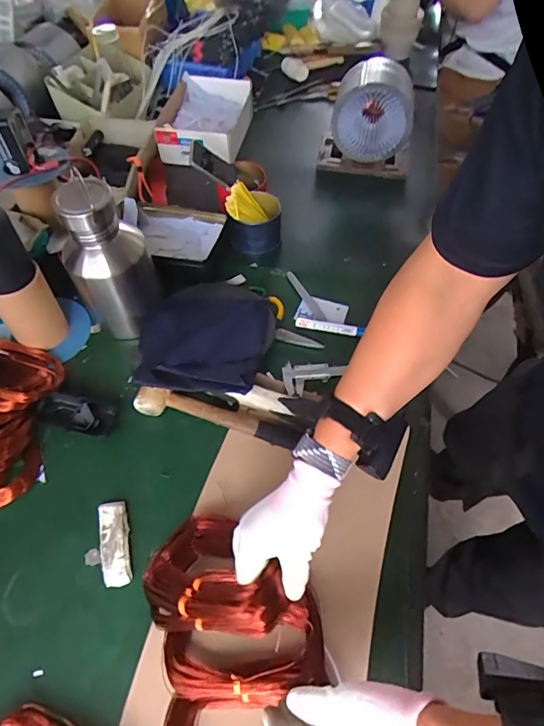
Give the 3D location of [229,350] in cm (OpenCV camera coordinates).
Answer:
(-6.3, -1.9, 68.6)

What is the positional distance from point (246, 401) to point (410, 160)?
29.19 inches

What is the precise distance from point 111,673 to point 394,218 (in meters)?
0.975

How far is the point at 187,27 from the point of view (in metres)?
1.328

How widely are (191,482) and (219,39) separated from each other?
1215 millimetres

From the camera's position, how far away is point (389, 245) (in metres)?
1.030

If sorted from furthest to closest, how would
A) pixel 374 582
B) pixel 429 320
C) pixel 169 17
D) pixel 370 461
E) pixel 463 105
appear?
pixel 463 105
pixel 169 17
pixel 374 582
pixel 370 461
pixel 429 320

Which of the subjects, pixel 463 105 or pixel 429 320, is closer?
pixel 429 320

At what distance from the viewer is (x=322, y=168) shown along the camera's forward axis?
105.4cm

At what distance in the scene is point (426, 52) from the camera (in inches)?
55.59

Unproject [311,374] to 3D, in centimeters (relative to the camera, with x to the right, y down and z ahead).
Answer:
(6.2, 1.9, 72.6)

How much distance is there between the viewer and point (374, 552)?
589 mm

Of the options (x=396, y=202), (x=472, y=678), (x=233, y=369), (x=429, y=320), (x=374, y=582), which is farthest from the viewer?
(x=472, y=678)

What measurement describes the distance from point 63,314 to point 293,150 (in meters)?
0.795

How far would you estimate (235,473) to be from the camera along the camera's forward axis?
626 mm

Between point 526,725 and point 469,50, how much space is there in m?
2.080

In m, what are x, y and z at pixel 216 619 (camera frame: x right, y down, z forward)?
(-0.055, 0.254, 0.456)

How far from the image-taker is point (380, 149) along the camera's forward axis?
0.975 m

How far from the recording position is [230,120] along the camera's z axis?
1157 millimetres

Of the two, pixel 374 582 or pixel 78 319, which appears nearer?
pixel 374 582

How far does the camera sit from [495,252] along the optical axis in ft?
1.261

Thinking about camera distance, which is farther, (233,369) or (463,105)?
(463,105)

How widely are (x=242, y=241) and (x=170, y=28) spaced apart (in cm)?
94.0
